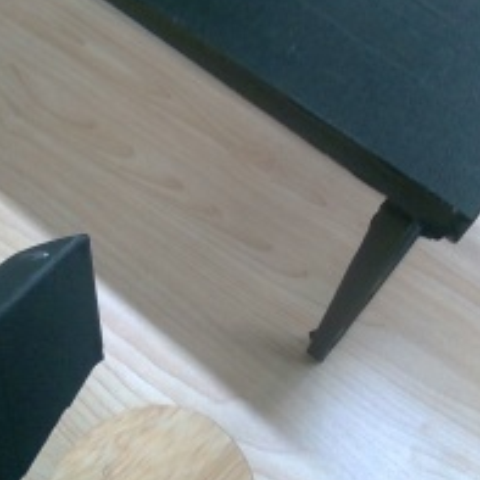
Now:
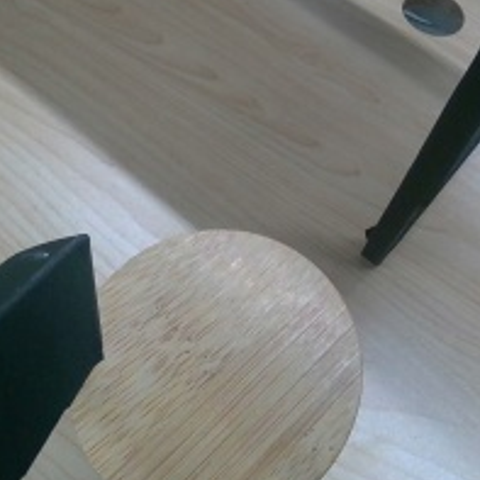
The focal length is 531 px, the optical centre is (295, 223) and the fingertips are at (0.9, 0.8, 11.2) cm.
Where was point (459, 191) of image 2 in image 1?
[396, 287]
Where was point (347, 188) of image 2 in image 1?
[295, 289]
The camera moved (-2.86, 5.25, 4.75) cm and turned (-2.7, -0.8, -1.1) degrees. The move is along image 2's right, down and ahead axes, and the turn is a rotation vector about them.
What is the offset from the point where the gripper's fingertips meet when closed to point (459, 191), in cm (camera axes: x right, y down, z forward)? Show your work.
In image 1: (396, 287)
Lens distortion: small
With the camera's turn undone = (396, 287) rotated by (2.7, 0.8, 1.1) degrees = (402, 264)
Parallax in y = 264 − 191 = 73 px
Pixels from centre = 264 − 223 = 41 px
Depth = (focal length × move down − pixels from centre × move ahead) ÷ parallax = (531 × 5.25 − 41 × 4.75) ÷ 73 = (2787.75 − 194.75) ÷ 73 = 2593 ÷ 73 = 35.5 cm
Right of the camera = (x − centre x) × depth ÷ focal length = (459 − 295) × 35.5 ÷ 531 = 11.0 cm
Down from the camera = (y − centre y) × depth ÷ focal length = (191 − 223) × 35.5 ÷ 531 = -2.1 cm
Offset = (right, down, depth) − fingertips = (11.0, -2.1, 35.5) − (0.9, 0.8, 11.2) = (10.1, -2.9, 24.3) cm
Between the fingers? no
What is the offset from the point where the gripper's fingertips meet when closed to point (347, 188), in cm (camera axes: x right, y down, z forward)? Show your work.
In image 1: (295, 289)
Lens distortion: small
With the camera's turn undone = (295, 289) rotated by (2.7, 0.8, 1.1) degrees = (301, 264)
Parallax in y = 264 − 188 = 76 px
Pixels from centre = 264 − 223 = 41 px
Depth = (focal length × move down − pixels from centre × move ahead) ÷ parallax = (531 × 5.25 − 41 × 4.75) ÷ 76 = (2787.75 − 194.75) ÷ 76 = 2593 ÷ 76 = 34.1 cm
Right of the camera = (x − centre x) × depth ÷ focal length = (347 − 295) × 34.1 ÷ 531 = 3.3 cm
Down from the camera = (y − centre y) × depth ÷ focal length = (188 − 223) × 34.1 ÷ 531 = -2.2 cm
Offset = (right, down, depth) − fingertips = (3.3, -2.2, 34.1) − (0.9, 0.8, 11.2) = (2.4, -3.0, 22.9) cm
Between the fingers? no
